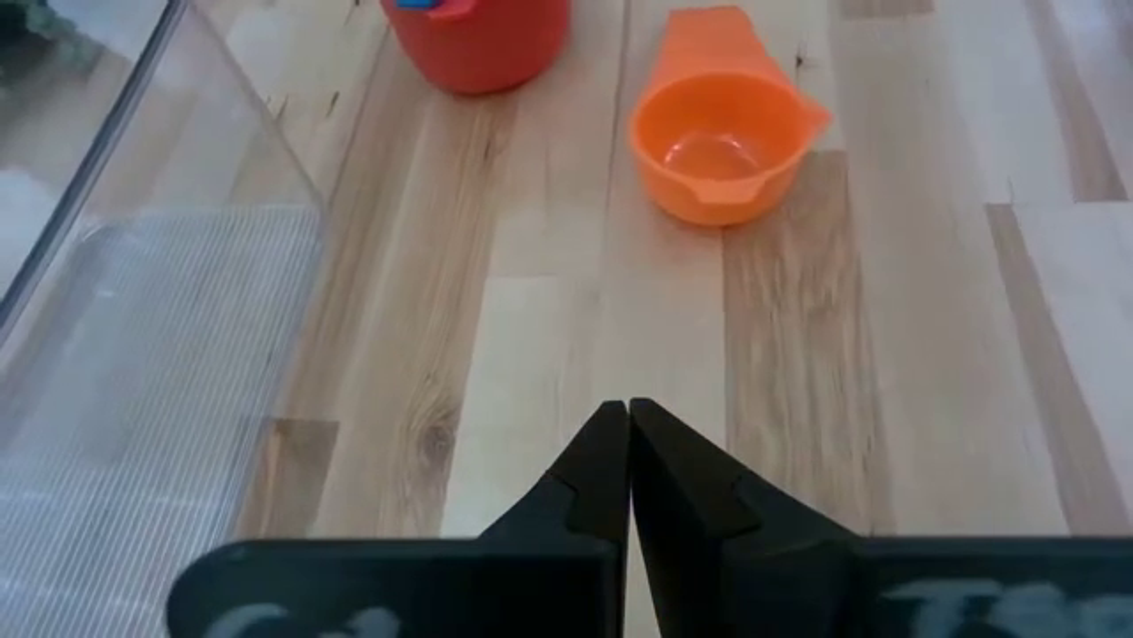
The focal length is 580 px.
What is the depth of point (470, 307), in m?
0.210
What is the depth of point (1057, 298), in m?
0.178
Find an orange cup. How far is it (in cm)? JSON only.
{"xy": [726, 126], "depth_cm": 21.7}
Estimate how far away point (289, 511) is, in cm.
18.6
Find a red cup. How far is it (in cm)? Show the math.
Pixel: (482, 45)
Edge pixels: (402, 46), (562, 46)
Size in the image = 562 − 402 = 160 px
Real size ≈ 6.7 cm
Distance from the camera = focal length × real size ÷ size in the image = 580 × 6.7 ÷ 160 = 24.3 cm
